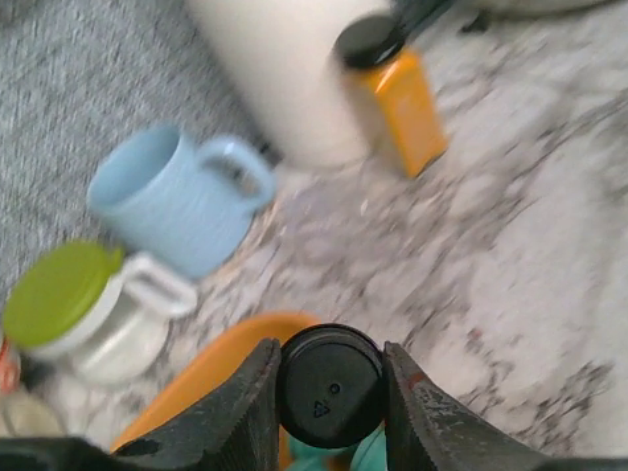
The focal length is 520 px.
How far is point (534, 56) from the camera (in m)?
0.41
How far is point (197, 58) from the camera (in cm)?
45.4
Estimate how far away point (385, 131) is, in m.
0.36
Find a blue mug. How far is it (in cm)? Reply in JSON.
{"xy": [164, 195], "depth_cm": 35.3}
